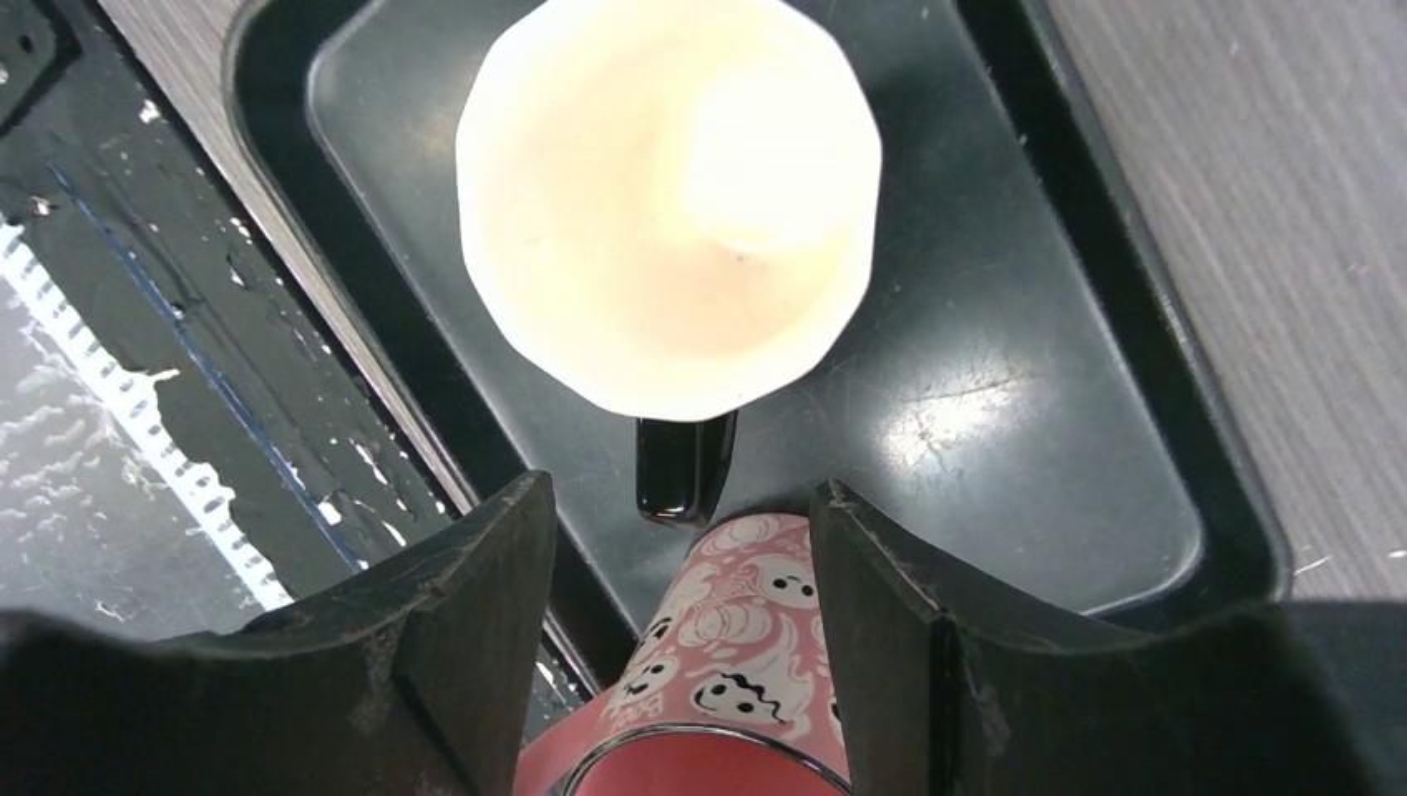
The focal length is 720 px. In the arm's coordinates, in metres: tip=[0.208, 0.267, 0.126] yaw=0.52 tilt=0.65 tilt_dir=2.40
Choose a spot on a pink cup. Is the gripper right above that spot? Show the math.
Pink cup: at (715, 722)
Going straight down, the gripper lands at: (695, 471)
Offset right in the picture ≈ 0.008 m
Offset up in the picture ≈ -0.055 m
Picture right, in the arm's axes = (cos(yaw), sin(yaw)) = (cos(0.52), sin(0.52)) = (0.868, 0.497)
Picture up, in the arm's axes = (-sin(yaw), cos(yaw)) = (-0.497, 0.868)
Move = offset right * picture right + offset up * picture up = 0.008 * (0.868, 0.497) + (-0.055) * (-0.497, 0.868) = (0.034, -0.044) m
Target = tip + move = (0.208, 0.267) + (0.034, -0.044) = (0.242, 0.223) m
Length of the move = sqrt(0.034^2 + (-0.044)^2) = 0.056 m
Lined up (within 0.02 m)? 0.056 >= 0.02, so no
